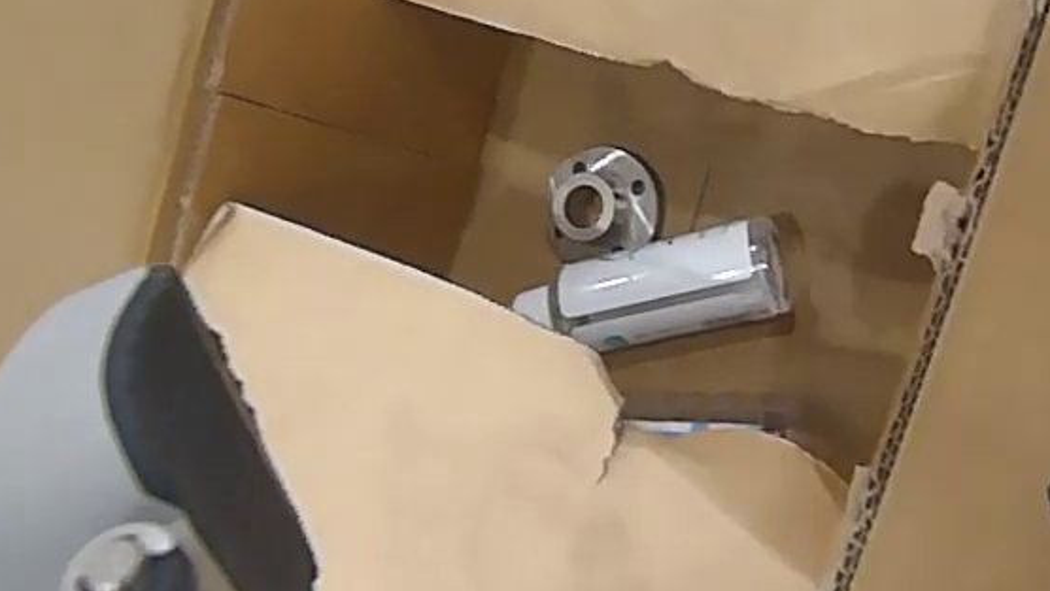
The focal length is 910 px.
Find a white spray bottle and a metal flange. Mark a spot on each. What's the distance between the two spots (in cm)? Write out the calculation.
White spray bottle: at (669, 280), depth ≈ 35.9 cm
Metal flange: at (603, 193), depth ≈ 39.0 cm
Difference in the image plane ≈ 4.7 cm
Depth difference = 39.0 − 35.9 = 3.1 cm
Distance = √(difference in the image plane² + depth difference²) = √(4.7² + 3.1²) = 5.6 cm
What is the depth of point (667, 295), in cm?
35.9
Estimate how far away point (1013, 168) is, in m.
0.199
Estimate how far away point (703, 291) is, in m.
0.353
